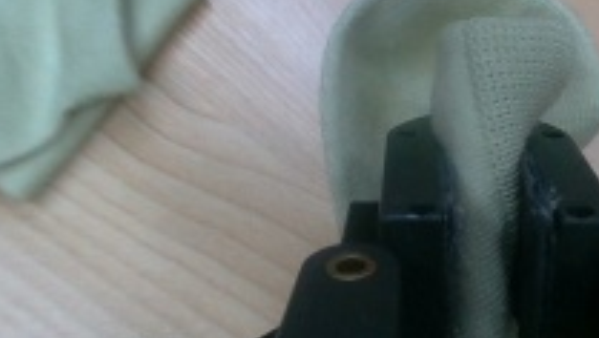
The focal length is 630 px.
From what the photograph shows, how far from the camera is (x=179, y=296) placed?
0.555 feet

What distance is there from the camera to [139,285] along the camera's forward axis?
171 millimetres

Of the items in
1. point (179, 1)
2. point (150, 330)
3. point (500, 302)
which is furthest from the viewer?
point (179, 1)

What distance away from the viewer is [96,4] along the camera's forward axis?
0.582ft

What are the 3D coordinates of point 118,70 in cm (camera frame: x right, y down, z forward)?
(-4.5, -2.6, 17.1)

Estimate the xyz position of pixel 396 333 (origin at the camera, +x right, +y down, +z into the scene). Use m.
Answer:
(0.010, 0.017, 0.063)

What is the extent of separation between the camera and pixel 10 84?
171 mm

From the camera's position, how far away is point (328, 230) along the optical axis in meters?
0.172

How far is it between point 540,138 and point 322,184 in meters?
0.089

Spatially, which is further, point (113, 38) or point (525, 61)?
point (113, 38)

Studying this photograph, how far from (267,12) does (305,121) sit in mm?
37

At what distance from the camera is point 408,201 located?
0.264ft

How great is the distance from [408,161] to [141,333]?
0.336ft

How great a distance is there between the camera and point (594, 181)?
0.079 m

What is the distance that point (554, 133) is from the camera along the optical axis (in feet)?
0.316

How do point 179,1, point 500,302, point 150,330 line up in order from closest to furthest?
1. point 500,302
2. point 150,330
3. point 179,1

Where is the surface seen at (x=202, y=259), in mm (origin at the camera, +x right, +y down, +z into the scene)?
(-24, 23, 172)

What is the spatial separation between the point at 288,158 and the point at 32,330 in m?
0.076

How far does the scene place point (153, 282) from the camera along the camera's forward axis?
0.171m

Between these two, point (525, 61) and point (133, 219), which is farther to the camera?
point (133, 219)

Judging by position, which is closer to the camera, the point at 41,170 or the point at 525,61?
the point at 525,61

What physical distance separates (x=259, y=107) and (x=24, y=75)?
2.34 inches

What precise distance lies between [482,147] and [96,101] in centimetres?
11.8
